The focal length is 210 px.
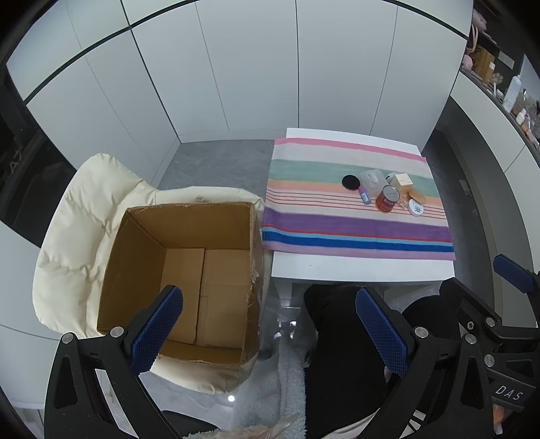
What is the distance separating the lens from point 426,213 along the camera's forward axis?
20.22 inches

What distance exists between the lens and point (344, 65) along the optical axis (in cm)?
76.2

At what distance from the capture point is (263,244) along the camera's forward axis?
0.51 m

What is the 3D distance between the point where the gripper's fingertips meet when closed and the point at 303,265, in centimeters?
36.9

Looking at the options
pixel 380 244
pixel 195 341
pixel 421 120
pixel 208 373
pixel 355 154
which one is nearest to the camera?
pixel 208 373

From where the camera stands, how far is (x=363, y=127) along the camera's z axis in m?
1.10

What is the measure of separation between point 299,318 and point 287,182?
0.59 metres

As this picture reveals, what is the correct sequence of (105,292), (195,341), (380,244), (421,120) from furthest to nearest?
(421,120) > (380,244) > (195,341) > (105,292)

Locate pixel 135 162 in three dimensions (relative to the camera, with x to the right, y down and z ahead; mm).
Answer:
(-785, -389, 994)

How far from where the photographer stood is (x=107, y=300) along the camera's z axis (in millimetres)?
308

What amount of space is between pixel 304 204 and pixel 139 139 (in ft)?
3.52

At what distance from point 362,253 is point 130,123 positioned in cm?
127.2

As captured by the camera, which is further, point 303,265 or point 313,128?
point 313,128

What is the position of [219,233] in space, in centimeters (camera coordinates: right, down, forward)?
(-11.5, 1.0, 47.5)

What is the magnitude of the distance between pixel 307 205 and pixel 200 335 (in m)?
0.45

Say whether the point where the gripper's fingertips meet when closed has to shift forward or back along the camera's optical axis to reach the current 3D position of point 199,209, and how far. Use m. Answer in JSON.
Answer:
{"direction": "forward", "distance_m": 0.258}

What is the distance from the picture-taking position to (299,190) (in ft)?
1.91

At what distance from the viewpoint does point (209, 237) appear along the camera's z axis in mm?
493

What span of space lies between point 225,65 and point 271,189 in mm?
852

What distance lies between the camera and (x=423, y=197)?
1.696ft

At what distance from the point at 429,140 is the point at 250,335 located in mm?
1985

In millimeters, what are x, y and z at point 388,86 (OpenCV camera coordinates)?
(655, -775, 791)

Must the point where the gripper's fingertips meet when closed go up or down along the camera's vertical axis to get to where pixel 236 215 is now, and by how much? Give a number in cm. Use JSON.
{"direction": "up", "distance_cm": 6.1}

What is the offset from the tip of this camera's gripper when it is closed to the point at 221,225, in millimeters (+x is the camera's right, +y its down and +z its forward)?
(-102, -41, 312)

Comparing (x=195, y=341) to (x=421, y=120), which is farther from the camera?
(x=421, y=120)

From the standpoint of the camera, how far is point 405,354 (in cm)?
5.6

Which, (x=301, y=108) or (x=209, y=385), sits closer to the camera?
(x=209, y=385)
